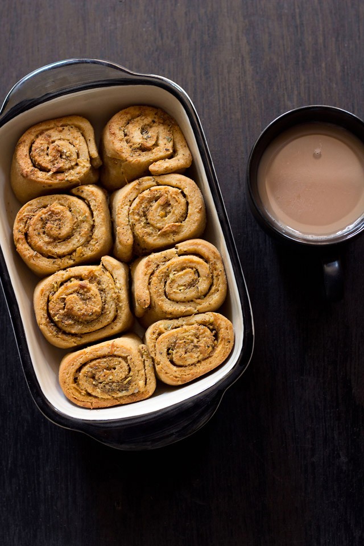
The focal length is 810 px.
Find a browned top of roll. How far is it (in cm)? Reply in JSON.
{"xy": [63, 230], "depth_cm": 54.6}
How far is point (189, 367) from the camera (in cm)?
53.9
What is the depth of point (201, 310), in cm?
54.3
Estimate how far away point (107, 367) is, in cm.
53.9
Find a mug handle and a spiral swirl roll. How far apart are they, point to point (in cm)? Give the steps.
Mug handle: pixel (333, 278), depth: about 53.9 cm
Spiral swirl roll: pixel (83, 303), depth: about 54.0 cm
Offset in the image plane: about 16.7 cm
Depth offset = 54.0 - 53.9 = 0.1 cm
Total distance = sqrt(offset in the image plane^2 + depth offset^2) = sqrt(16.7^2 + 0.1^2) = 16.7 cm
